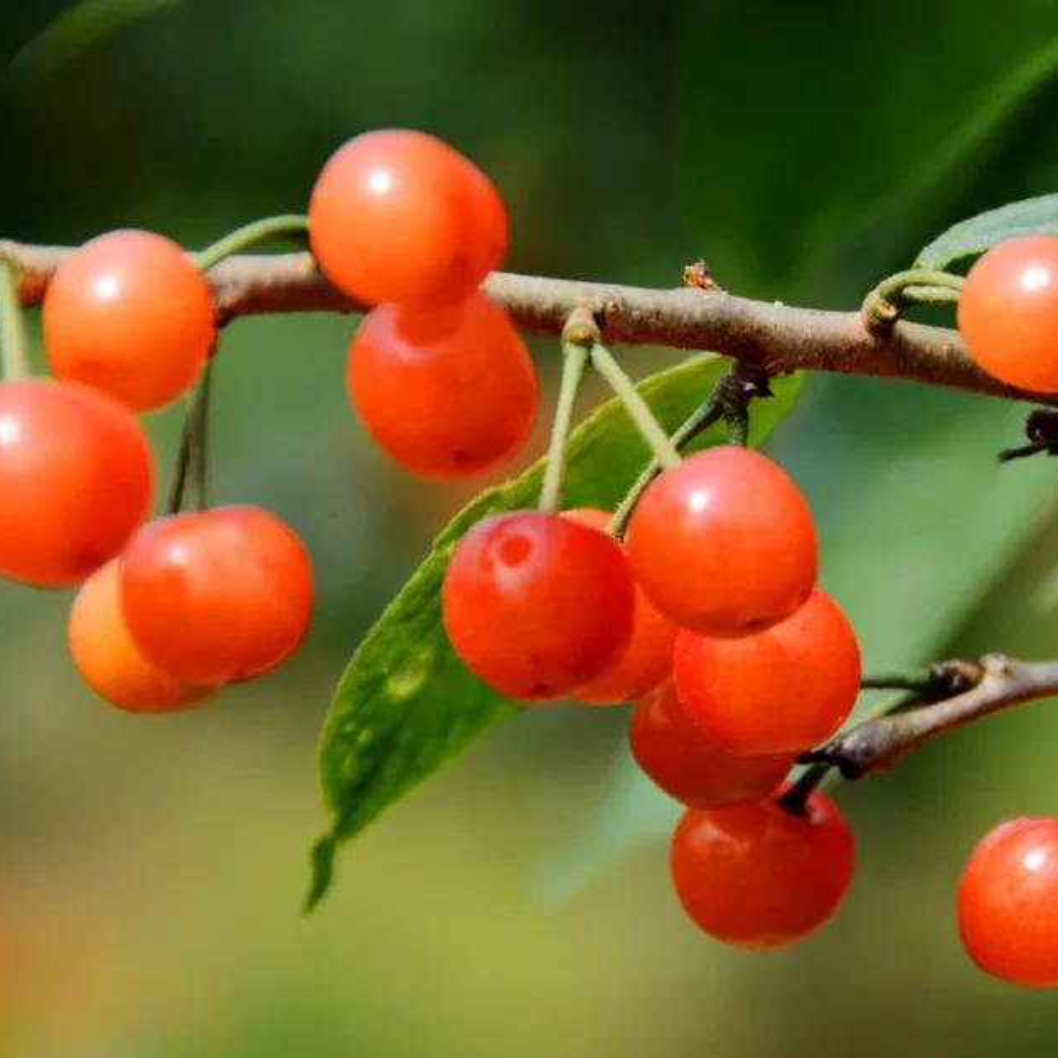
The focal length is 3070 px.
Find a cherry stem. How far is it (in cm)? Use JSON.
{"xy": [561, 425], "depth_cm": 19.7}
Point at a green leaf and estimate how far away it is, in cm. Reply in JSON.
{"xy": [413, 644], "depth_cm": 23.0}
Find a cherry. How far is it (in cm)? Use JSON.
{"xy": [41, 479], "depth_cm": 18.7}
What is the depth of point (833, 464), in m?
0.312
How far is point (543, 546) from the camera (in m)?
0.195
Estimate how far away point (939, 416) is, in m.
0.307
